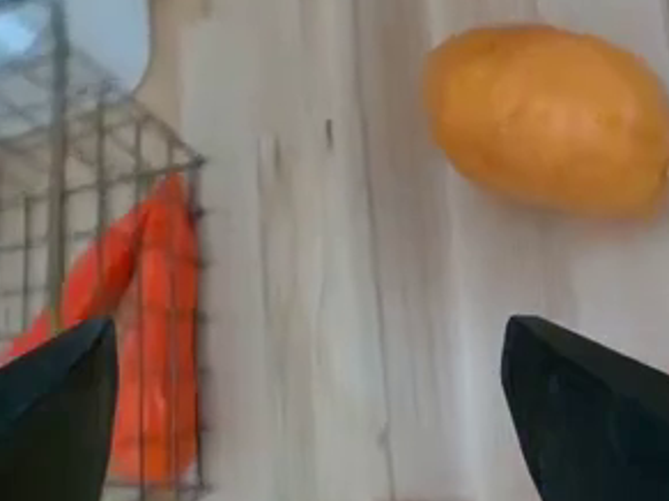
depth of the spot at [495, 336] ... 295mm
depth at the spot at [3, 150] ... 420mm
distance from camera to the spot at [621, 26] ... 292mm
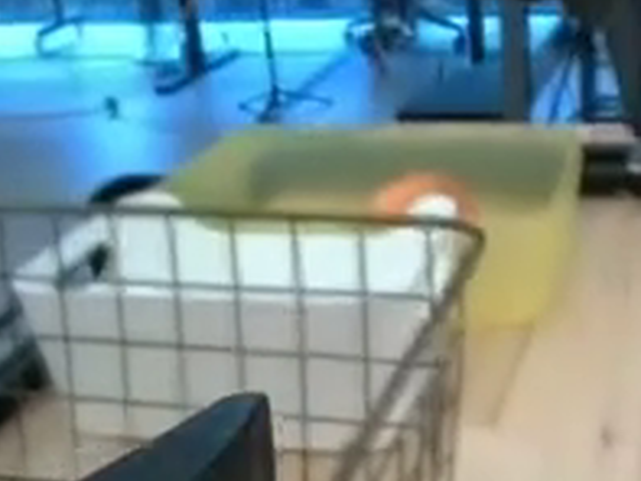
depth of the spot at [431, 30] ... 4398mm
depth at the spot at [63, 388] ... 525mm
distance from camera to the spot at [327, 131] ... 780mm
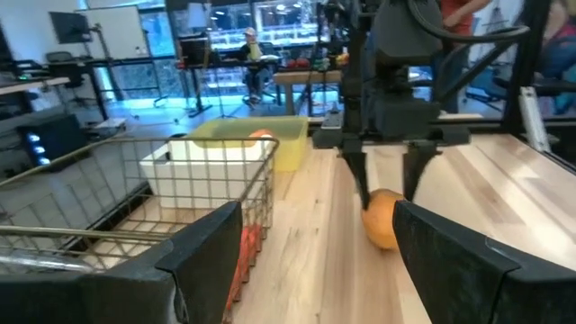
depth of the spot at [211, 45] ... 3709mm
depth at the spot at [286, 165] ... 575mm
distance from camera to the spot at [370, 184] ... 501mm
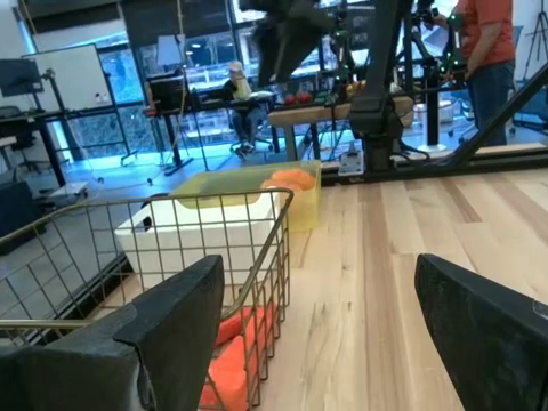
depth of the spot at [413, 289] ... 389mm
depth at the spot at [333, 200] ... 672mm
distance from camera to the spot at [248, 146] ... 4077mm
